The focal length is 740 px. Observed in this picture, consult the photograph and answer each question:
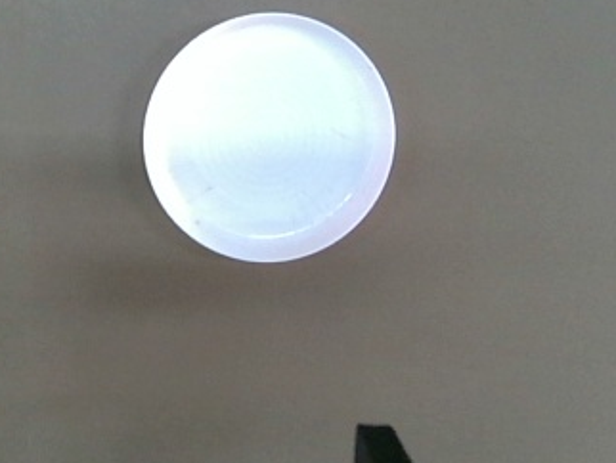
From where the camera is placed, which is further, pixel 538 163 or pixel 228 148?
pixel 538 163

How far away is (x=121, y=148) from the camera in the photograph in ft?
1.764

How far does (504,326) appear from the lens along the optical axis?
63.0cm

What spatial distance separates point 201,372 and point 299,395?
81 mm

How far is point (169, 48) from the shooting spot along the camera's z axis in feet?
1.726

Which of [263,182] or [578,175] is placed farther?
[578,175]

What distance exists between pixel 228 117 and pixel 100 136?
0.097 meters

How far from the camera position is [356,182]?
571 millimetres

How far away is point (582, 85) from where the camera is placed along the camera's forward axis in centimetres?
58.9

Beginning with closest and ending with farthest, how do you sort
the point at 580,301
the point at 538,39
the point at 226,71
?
the point at 226,71 → the point at 538,39 → the point at 580,301

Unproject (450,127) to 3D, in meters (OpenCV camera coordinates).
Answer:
(0.106, -0.080, 0.580)

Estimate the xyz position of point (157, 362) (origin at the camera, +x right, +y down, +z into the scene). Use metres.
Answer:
(-0.120, 0.104, 0.586)

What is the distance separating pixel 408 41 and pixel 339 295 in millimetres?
202

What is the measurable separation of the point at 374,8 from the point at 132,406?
14.21 inches

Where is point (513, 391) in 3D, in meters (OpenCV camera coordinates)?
(0.164, 0.129, 0.646)

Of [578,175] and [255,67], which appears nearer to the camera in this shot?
[255,67]

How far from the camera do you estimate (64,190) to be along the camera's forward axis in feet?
1.764

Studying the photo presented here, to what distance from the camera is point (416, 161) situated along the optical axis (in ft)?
1.909

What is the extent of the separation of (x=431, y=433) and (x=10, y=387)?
0.344 metres

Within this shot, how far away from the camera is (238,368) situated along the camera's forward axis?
59.9 cm

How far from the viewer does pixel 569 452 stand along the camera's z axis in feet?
2.198

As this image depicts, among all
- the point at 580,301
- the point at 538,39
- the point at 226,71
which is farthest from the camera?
the point at 580,301
